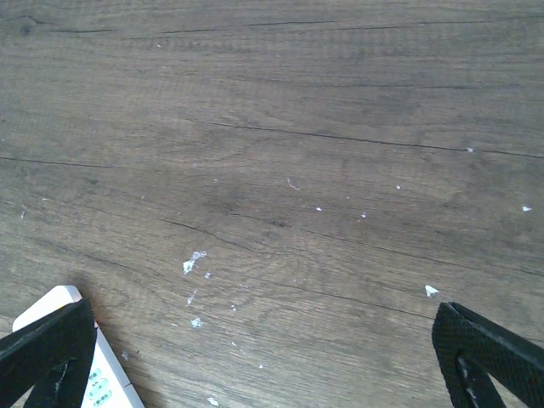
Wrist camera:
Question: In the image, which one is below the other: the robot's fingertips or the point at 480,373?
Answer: the point at 480,373

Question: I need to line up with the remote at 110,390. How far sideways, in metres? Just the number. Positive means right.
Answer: -0.119

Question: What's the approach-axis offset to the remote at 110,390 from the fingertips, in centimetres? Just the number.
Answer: 8.6

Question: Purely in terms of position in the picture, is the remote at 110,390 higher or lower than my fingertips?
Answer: lower

